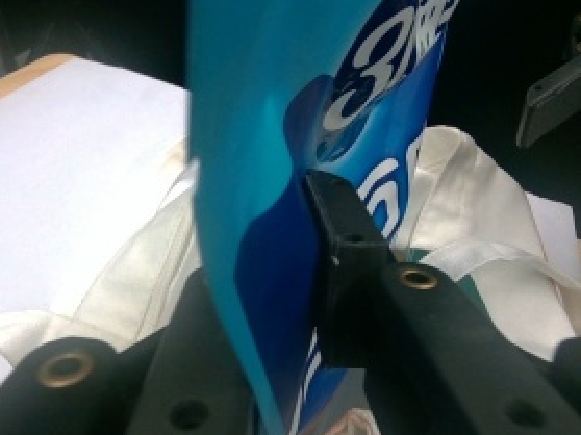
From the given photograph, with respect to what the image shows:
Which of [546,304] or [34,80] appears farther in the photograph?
[34,80]

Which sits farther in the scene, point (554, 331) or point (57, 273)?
point (57, 273)

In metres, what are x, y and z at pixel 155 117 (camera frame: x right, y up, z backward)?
(-0.126, 0.093, -0.415)

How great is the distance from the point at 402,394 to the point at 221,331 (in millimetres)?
28

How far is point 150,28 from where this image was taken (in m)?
1.25

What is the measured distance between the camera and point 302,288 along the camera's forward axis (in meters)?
0.08

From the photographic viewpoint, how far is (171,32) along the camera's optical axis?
4.030 ft

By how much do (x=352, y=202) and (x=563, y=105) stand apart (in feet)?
0.51

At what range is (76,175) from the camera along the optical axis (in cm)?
34.2

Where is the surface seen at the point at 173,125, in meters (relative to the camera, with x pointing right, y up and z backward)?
(-0.108, 0.084, -0.411)

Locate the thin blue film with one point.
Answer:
[261, 182]

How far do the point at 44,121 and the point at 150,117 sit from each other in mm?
91

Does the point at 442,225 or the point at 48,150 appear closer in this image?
the point at 442,225

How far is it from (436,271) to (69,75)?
467 mm

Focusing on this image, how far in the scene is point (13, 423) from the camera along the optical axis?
1.94 inches

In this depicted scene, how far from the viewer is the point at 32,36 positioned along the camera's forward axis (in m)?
1.29

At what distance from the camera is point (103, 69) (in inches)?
18.21

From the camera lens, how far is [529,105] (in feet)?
0.63
